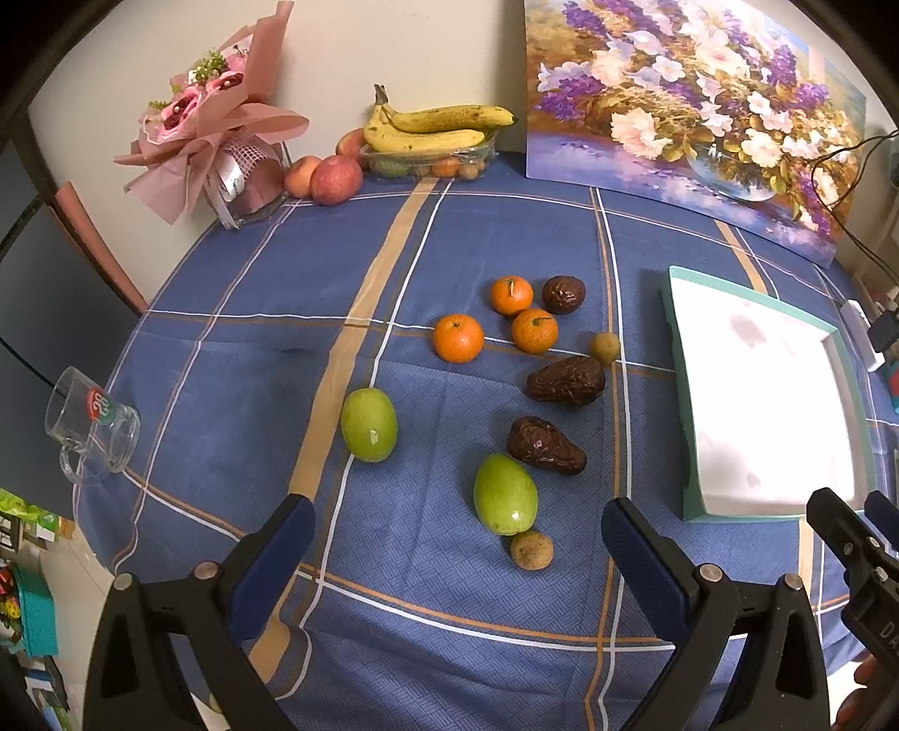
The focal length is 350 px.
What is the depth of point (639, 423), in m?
0.239
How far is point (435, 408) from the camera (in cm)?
25.8
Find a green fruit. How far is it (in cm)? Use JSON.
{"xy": [504, 486], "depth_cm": 19.8}
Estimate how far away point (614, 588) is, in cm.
18.6
